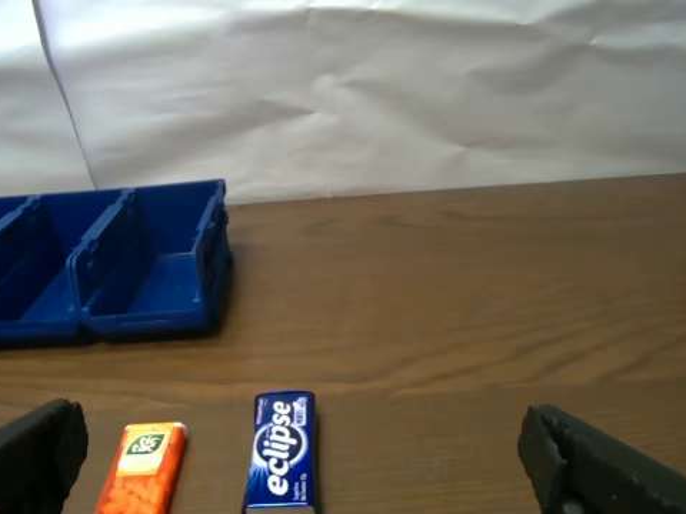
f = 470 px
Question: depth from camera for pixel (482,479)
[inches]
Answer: 10.5 inches.

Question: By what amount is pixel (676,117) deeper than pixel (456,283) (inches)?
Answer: 6.3 inches.

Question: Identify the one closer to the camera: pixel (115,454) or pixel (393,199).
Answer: Pixel (115,454).

